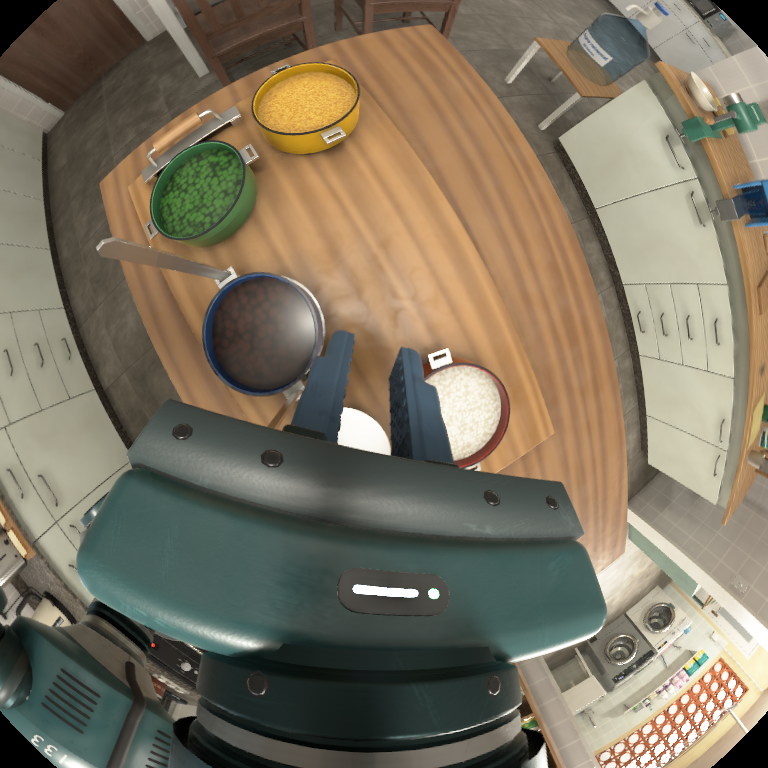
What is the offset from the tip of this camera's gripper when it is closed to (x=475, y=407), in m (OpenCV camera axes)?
(0.114, 0.042, 0.195)

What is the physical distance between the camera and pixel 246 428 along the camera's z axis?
2.40 inches

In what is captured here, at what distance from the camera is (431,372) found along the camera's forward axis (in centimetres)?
31.7

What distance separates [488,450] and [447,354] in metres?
0.13

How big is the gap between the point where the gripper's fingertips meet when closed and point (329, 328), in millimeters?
209

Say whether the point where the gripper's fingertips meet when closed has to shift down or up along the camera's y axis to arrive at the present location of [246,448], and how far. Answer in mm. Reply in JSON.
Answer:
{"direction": "down", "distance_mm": 27}

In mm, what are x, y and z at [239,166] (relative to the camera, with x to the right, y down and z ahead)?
(-165, -249, 258)

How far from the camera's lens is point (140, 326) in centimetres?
109.0

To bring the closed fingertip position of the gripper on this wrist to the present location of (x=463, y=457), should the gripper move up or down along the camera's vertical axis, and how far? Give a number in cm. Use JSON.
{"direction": "down", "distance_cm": 10.5}

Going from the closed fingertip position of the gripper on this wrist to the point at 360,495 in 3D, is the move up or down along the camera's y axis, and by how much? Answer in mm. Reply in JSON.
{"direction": "down", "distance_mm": 36}

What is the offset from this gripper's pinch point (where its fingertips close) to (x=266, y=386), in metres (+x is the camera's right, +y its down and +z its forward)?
(-0.123, 0.017, 0.163)

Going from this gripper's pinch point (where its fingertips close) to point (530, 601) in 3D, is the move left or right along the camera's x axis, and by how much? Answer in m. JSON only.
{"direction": "right", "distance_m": 0.034}

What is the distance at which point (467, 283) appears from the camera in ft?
1.15

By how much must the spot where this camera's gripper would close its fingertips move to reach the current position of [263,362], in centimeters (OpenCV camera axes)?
(-12.3, -0.9, 15.6)

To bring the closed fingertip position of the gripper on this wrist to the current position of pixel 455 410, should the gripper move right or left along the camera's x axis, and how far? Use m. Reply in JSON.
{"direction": "right", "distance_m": 0.089}

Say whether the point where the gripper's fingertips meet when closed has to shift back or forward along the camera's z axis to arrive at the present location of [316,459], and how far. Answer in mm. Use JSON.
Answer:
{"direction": "back", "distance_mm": 91}

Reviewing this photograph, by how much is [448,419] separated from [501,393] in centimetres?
7.0

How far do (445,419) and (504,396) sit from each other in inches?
2.93

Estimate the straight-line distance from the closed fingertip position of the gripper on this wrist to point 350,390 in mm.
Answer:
217

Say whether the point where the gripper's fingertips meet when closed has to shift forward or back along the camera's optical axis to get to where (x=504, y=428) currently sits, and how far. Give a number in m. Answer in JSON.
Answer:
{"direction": "forward", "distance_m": 0.188}
